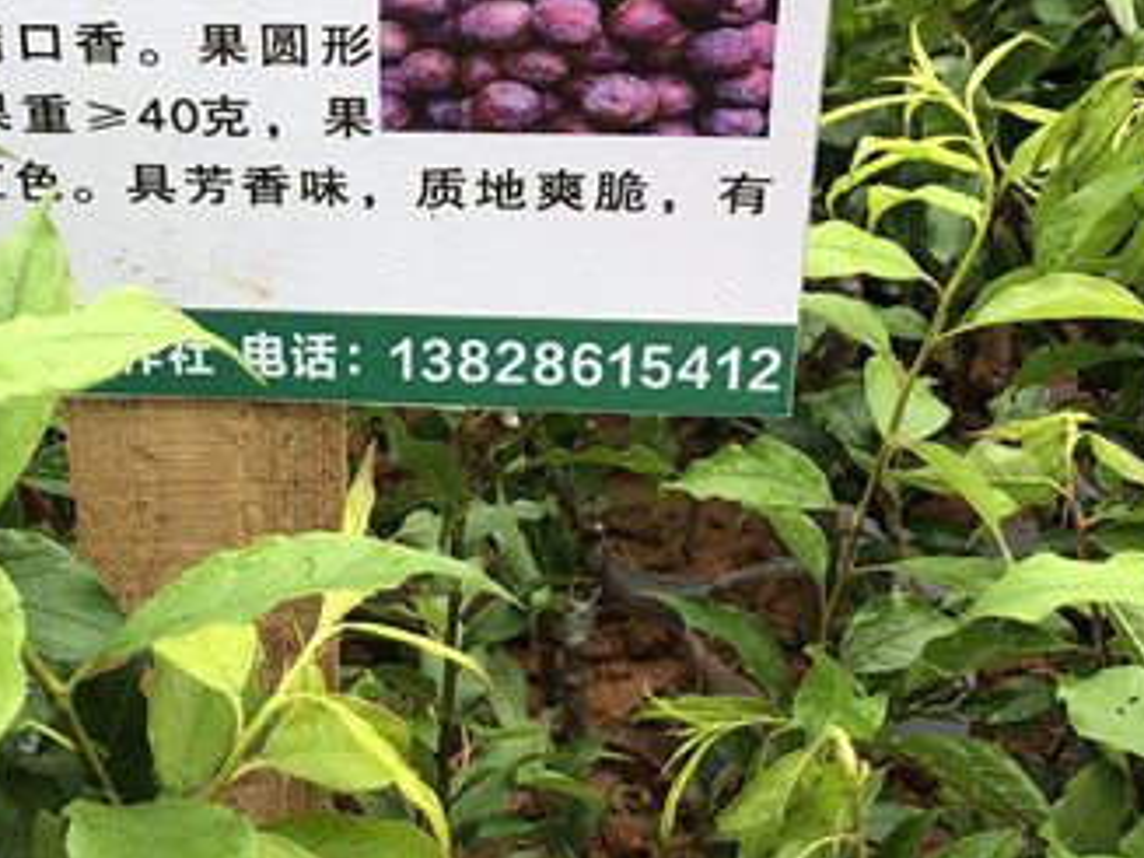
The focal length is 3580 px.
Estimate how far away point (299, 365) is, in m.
0.996
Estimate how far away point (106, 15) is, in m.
0.948
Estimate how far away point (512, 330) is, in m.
0.981
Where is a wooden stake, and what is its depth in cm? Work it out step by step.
Pixel: (197, 481)
Opposite edges: (78, 499), (348, 457)
Size in pixels = sqrt((348 - 78)**2 + (499 - 457)**2) = 273 px
Physical size ~ 7.8 cm
Depth = focal length * physical size / size in pixels = 3580 * 7.8 / 273 = 102.3 cm
